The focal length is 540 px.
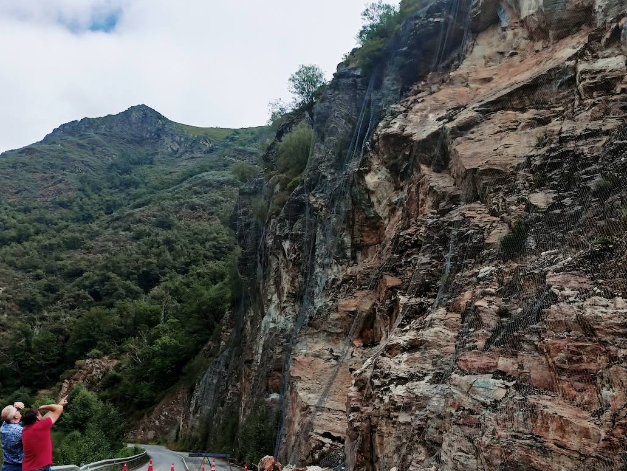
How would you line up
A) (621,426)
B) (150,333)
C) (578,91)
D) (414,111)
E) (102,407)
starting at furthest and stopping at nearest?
(150,333), (102,407), (414,111), (578,91), (621,426)

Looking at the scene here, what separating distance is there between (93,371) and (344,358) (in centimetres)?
4722

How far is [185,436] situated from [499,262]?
1543 inches

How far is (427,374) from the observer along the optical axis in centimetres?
1397

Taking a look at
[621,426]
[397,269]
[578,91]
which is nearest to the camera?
[621,426]

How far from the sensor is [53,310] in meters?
72.9

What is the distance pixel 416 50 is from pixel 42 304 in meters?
66.4

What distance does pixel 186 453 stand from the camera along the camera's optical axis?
128 feet

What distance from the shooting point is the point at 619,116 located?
14.4 m

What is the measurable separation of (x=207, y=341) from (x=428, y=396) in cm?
4591

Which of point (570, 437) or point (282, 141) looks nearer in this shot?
point (570, 437)

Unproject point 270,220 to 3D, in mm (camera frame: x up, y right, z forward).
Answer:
(978, -2843, 35125)

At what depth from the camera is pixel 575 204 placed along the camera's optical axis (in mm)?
13924

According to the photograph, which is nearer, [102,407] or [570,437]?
[570,437]

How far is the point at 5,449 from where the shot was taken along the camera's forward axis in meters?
5.59

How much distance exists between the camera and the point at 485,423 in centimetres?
1139

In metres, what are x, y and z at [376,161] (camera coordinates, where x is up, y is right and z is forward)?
(3.18, 2.73, 23.40)

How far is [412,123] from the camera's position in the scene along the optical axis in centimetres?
2224

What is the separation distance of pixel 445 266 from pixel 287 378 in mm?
10641

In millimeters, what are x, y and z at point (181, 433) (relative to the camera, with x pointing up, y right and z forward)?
(-17805, -11908, 47788)

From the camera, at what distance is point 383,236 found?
22935mm

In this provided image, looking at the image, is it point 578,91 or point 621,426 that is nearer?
point 621,426

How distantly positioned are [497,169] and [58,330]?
65.1m
